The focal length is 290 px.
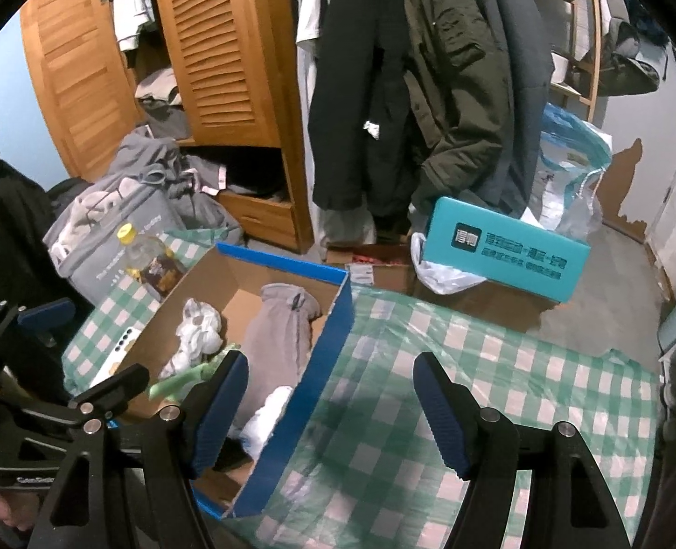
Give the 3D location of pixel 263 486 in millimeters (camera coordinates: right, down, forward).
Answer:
(-75, 215, 228)

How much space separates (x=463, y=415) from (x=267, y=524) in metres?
0.31

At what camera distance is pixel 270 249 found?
1.09m

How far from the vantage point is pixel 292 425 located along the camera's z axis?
0.27 metres

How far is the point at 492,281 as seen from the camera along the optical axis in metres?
0.52

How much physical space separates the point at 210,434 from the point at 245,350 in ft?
0.96

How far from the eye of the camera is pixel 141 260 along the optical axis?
1.187 feet

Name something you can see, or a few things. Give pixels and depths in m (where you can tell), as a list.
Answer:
- phone (120, 350)
- blue-rimmed cardboard box (332, 327): 0.322 m
- long grey cloth (278, 337): 0.366 m

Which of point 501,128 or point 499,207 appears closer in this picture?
point 501,128

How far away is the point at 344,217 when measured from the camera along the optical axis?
85.3 cm

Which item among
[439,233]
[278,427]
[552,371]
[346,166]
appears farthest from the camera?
[346,166]

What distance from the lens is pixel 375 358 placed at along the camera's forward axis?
37.3cm

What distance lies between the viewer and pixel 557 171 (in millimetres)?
396

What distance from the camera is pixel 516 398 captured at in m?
0.32

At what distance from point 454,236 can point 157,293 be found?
0.53 metres

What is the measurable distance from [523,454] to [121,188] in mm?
831

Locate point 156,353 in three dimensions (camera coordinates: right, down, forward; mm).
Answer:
(-254, 110, 335)

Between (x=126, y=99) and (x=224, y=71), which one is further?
(x=126, y=99)
